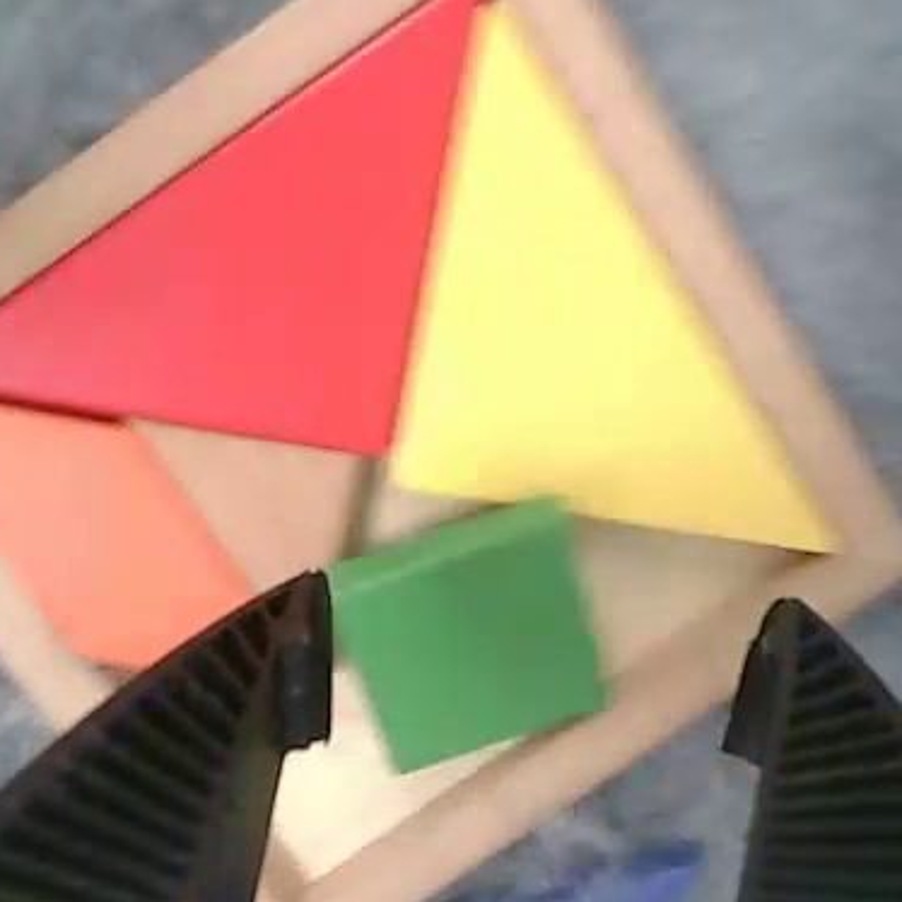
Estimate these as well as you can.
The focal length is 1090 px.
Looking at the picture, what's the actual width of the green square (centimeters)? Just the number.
3.5
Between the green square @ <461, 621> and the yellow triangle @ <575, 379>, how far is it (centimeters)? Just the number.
4.0
